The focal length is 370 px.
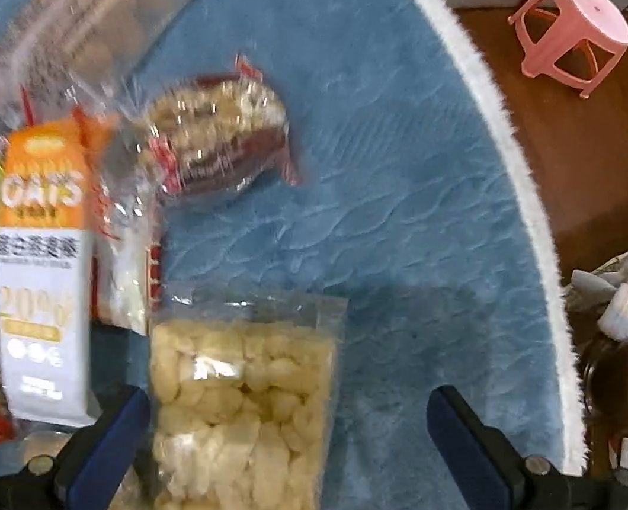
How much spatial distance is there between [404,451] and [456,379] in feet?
0.116

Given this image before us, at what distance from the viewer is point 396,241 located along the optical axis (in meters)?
0.132

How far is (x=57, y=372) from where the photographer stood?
3.94 inches

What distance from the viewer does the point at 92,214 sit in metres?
0.105

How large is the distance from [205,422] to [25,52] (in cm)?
16.8

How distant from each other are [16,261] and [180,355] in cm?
7.1

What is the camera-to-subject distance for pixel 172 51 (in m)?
0.139

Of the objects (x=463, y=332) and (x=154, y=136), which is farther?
(x=463, y=332)

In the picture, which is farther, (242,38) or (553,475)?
(242,38)

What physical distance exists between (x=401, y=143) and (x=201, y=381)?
0.112 meters

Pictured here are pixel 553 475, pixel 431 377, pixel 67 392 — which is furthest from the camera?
pixel 431 377

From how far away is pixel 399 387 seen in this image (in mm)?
128

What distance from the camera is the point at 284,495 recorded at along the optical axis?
9.7 centimetres

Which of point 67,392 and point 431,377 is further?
point 431,377

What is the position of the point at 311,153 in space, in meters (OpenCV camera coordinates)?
(-0.001, -0.039, 0.135)

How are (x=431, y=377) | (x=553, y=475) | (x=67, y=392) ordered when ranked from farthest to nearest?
(x=431, y=377)
(x=67, y=392)
(x=553, y=475)

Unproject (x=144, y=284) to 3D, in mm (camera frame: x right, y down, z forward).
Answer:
(-62, 10, 122)

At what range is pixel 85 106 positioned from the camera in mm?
116

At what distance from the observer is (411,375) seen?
5.05 inches

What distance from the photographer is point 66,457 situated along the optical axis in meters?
0.063

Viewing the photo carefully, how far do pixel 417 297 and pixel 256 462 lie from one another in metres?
0.081

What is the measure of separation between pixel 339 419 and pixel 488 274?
0.265ft

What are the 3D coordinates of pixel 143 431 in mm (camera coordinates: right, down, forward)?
(-53, 55, 95)
